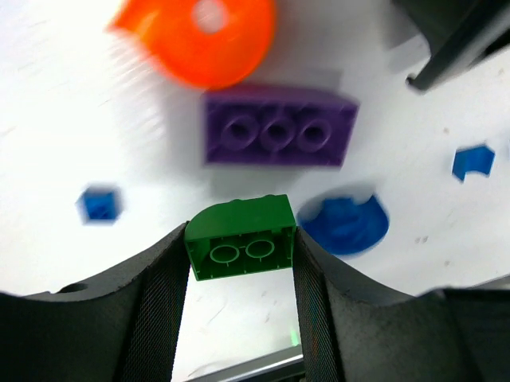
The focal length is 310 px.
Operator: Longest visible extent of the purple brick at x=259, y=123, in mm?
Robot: 62 millimeters
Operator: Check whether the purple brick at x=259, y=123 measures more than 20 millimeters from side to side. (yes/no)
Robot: yes
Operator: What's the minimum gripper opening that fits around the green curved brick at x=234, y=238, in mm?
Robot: 44 millimeters
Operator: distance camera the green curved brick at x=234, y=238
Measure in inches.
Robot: 5.1 inches
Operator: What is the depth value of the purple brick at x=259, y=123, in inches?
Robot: 5.2 inches
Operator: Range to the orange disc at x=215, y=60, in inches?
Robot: 4.7 inches
